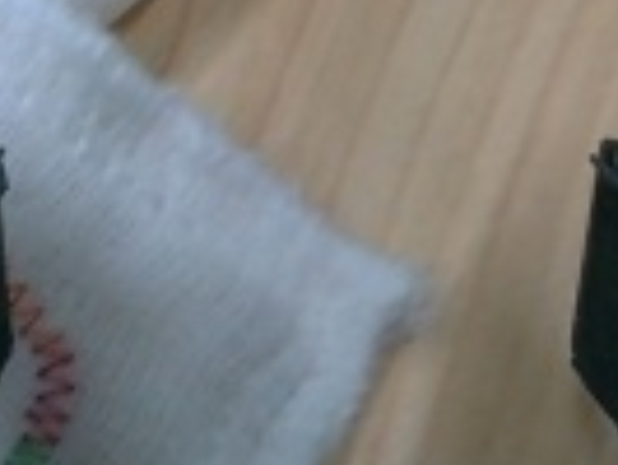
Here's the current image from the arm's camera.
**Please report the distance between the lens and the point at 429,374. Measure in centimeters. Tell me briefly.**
11.1cm from the camera.

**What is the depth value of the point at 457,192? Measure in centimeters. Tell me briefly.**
Somewhere near 12.0cm.

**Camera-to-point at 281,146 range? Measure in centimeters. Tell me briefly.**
About 12.1cm.

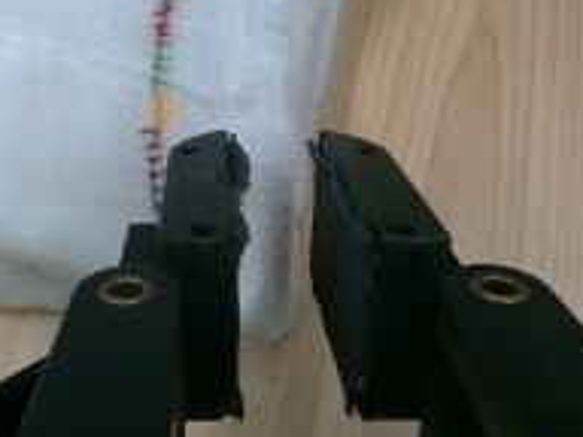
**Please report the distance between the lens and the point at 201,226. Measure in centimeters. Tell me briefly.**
8.0cm from the camera.

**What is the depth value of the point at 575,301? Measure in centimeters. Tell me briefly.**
Somewhere near 13.5cm.

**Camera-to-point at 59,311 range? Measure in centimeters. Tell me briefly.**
About 13.7cm.

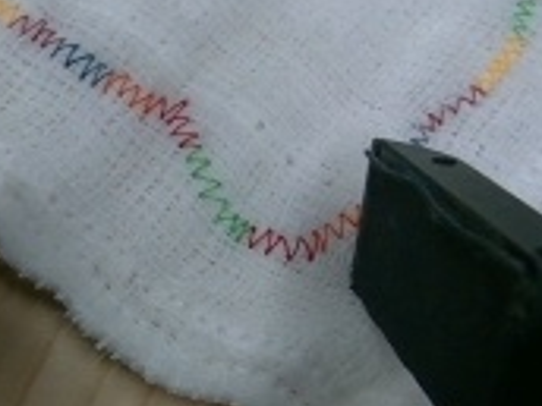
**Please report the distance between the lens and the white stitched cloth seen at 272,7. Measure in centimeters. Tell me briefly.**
12.6cm from the camera.

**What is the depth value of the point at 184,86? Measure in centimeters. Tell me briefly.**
Somewhere near 11.8cm.

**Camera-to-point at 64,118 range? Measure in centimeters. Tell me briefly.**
About 11.2cm.

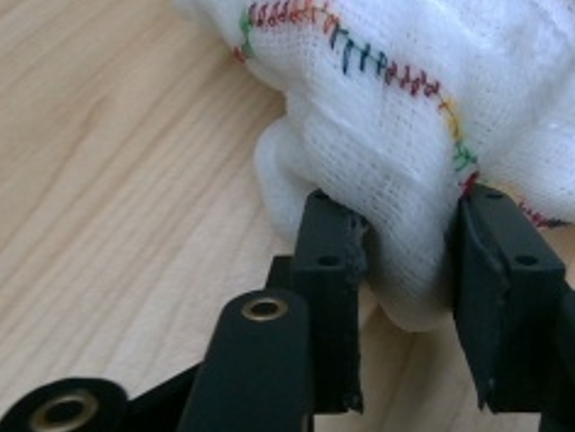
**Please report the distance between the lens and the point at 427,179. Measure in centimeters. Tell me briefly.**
8.8cm from the camera.

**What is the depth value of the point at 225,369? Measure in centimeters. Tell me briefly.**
Somewhere near 6.3cm.

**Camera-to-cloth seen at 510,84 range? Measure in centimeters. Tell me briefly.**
About 9.0cm.

